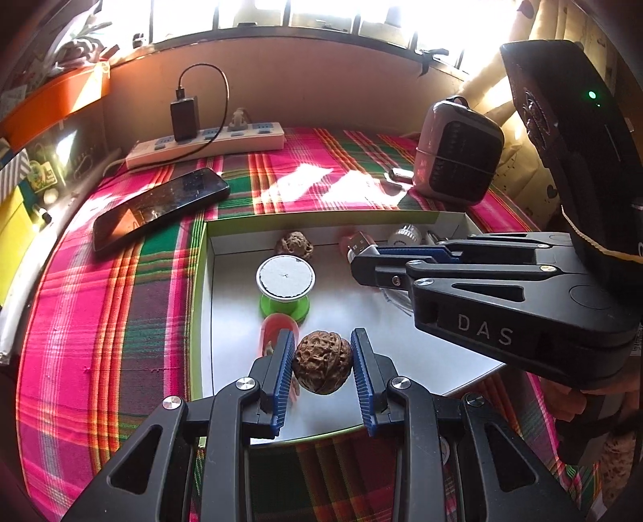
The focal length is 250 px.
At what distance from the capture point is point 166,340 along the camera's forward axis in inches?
5.38

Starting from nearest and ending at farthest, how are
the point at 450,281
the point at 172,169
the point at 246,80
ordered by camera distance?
the point at 450,281
the point at 172,169
the point at 246,80

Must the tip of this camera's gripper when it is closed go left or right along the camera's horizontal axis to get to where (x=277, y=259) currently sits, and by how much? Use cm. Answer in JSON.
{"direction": "left", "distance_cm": 2.7}

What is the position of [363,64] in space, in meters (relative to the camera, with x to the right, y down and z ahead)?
(0.085, -0.423, 0.366)

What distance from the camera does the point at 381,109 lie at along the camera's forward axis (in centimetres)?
44.7

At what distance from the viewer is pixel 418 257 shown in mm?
115

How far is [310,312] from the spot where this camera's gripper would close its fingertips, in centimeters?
3.5

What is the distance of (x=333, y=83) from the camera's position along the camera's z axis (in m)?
0.393

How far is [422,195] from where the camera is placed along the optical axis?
29.4 centimetres

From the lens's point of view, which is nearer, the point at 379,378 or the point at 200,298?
the point at 379,378

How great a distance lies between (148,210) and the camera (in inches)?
7.90

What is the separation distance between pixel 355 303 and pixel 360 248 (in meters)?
0.041

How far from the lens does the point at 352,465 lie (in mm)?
105

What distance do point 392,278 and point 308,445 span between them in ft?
0.329

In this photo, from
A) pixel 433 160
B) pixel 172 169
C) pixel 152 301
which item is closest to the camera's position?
pixel 152 301

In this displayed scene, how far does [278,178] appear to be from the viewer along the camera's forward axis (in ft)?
0.890

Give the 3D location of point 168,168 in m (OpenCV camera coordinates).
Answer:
(-0.219, -0.151, 0.284)

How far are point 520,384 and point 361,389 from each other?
0.538 ft

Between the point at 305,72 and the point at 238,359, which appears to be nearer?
the point at 238,359

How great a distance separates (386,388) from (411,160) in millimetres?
414

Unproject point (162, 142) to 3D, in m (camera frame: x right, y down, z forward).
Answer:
(-0.249, -0.205, 0.290)

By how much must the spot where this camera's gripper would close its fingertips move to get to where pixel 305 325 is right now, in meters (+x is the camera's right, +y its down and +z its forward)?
(-0.010, -0.001, 0.027)

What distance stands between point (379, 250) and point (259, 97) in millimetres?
434

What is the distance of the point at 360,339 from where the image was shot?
0.350ft

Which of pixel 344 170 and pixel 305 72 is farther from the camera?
pixel 305 72

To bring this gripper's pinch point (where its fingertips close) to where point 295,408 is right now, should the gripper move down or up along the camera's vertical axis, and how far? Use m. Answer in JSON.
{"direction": "down", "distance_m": 0.040}

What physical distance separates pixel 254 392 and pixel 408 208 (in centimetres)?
26.0
